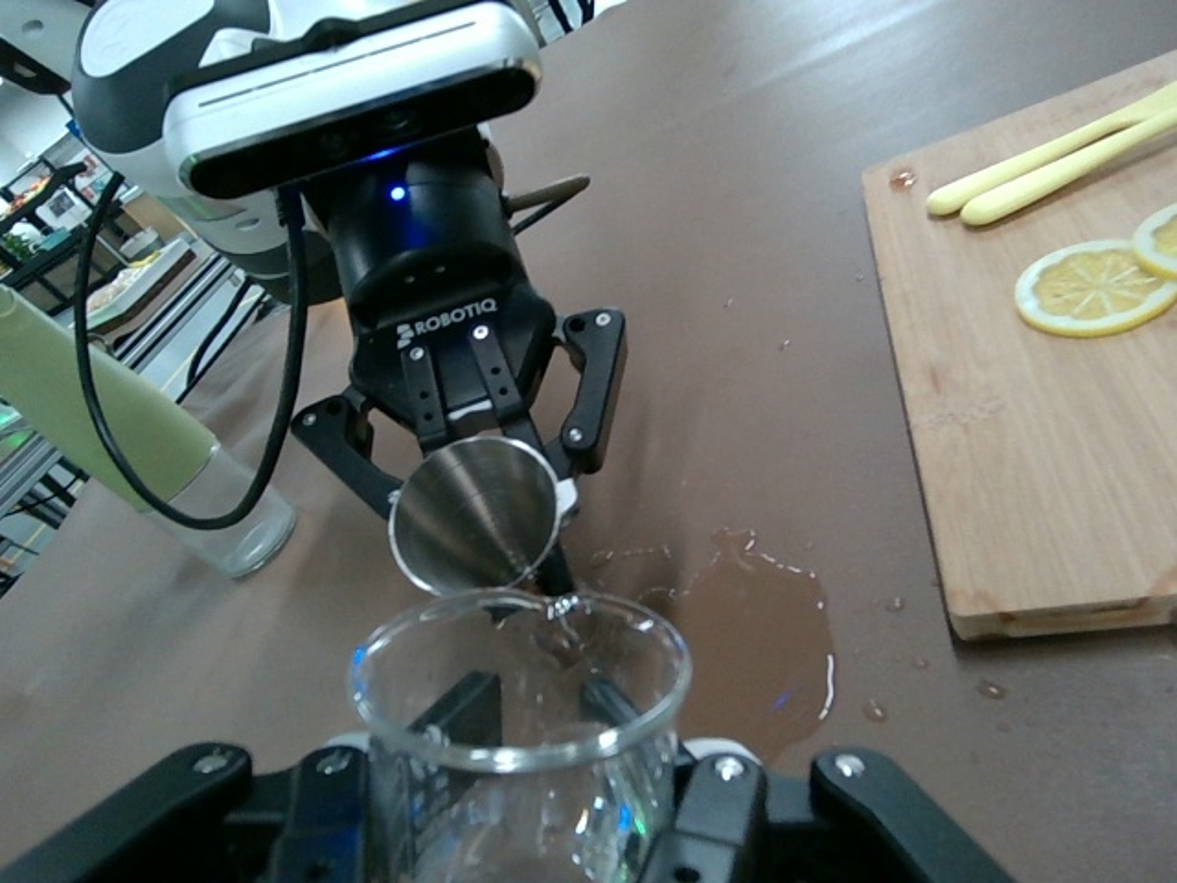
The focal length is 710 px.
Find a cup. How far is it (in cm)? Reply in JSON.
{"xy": [521, 712], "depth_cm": 14.7}
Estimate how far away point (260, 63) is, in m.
0.238
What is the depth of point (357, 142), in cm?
24.7
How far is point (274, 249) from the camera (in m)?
0.354
